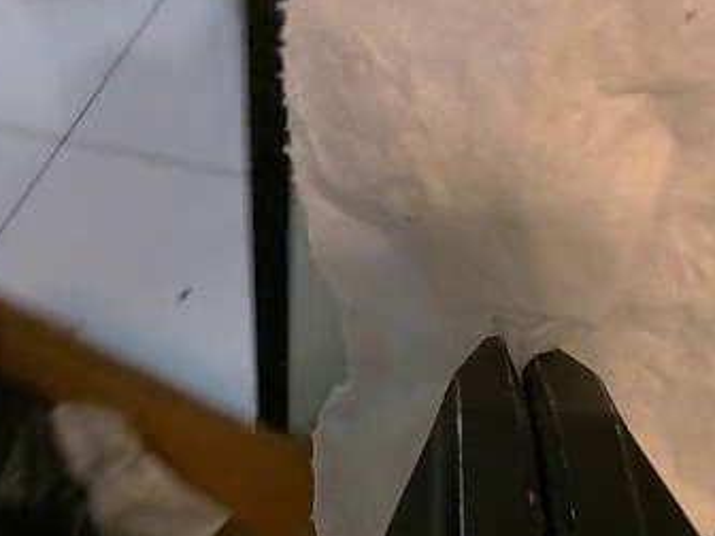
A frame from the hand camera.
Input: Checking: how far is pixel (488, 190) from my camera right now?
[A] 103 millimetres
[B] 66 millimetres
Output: [A]
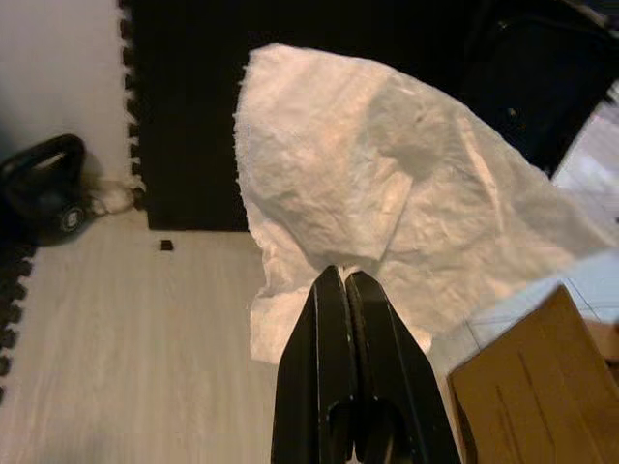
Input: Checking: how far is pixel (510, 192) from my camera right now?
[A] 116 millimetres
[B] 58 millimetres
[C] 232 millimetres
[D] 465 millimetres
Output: [A]
